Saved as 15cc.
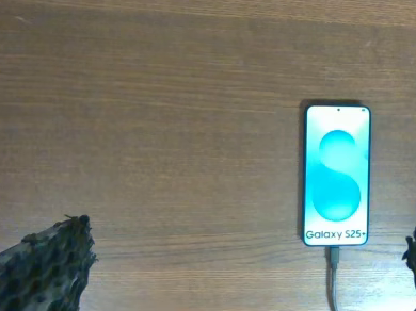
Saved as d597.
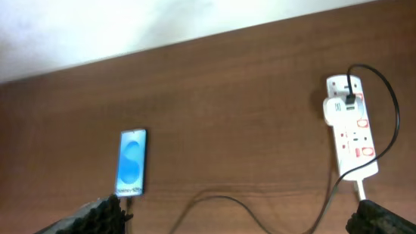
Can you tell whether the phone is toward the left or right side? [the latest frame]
left

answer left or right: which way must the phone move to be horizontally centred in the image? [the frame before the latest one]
left

